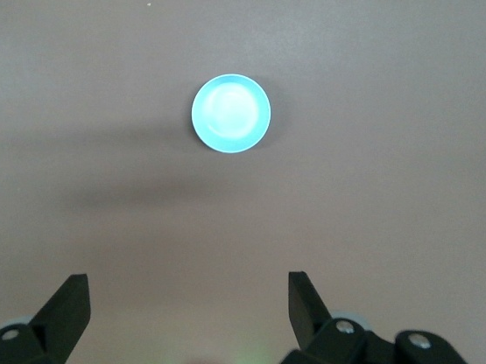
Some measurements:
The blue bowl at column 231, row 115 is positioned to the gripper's right.
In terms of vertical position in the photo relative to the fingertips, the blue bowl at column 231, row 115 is further up.
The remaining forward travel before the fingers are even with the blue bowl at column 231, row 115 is 40.9 centimetres.
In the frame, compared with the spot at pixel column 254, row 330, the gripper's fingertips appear higher.
